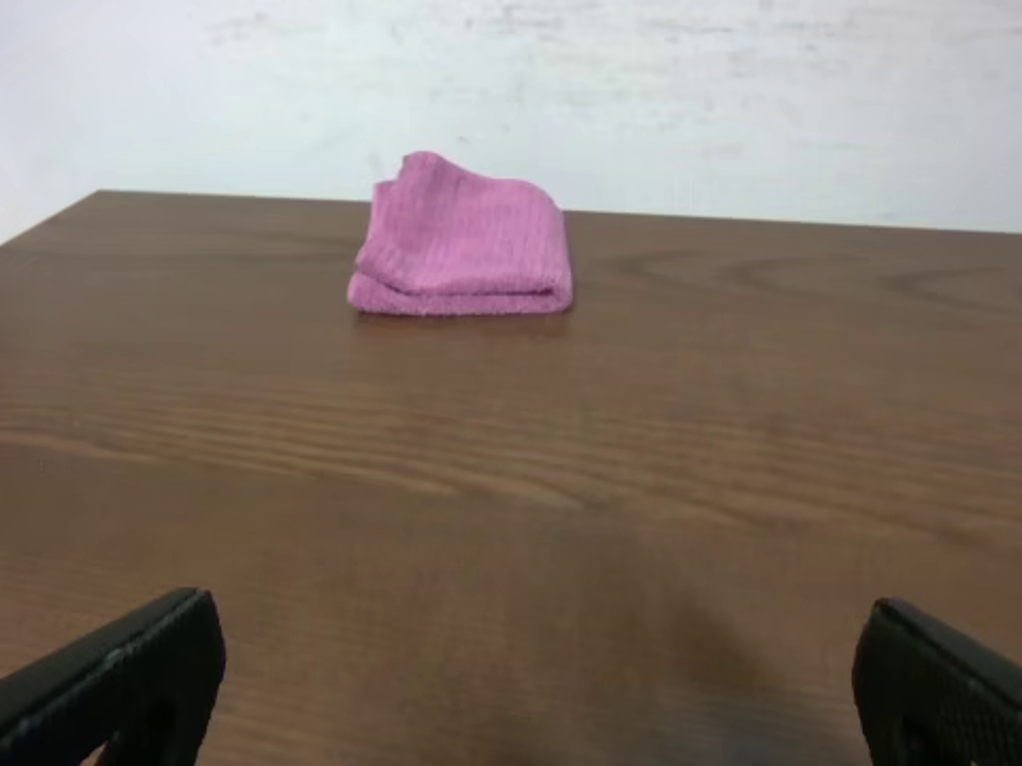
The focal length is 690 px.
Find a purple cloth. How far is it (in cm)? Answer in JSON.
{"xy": [465, 247], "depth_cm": 48.5}
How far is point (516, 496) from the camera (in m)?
0.335
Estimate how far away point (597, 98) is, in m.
0.602
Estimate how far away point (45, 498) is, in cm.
33.9
